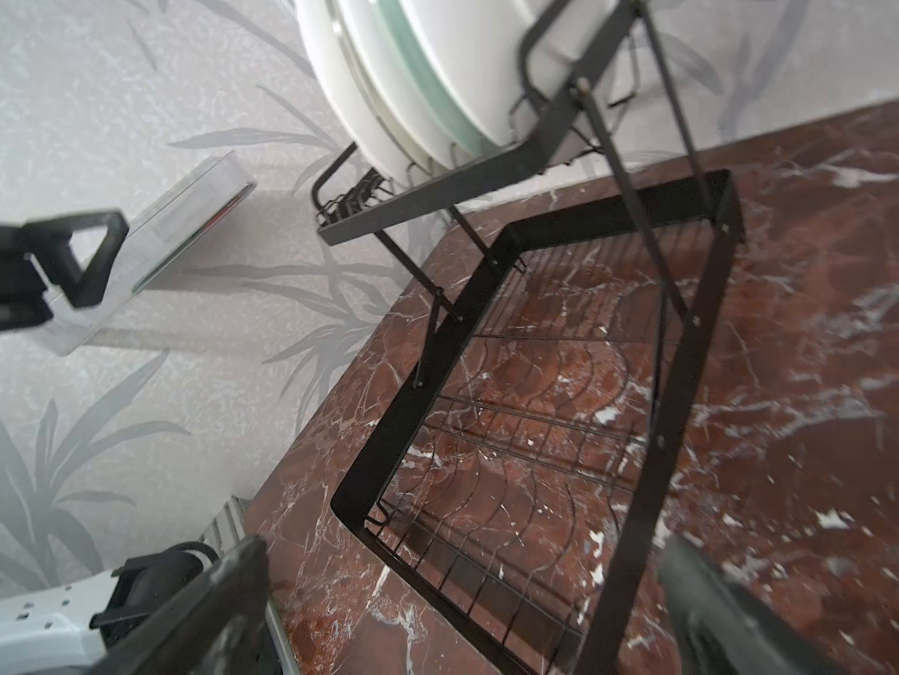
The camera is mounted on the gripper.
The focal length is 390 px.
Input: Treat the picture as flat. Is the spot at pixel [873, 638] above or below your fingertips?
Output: below
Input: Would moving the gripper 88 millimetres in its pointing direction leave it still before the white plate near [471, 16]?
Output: yep
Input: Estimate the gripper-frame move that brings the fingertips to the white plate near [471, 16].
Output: right 3 millimetres, up 126 millimetres and forward 152 millimetres
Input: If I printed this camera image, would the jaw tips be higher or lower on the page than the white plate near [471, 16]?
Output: lower
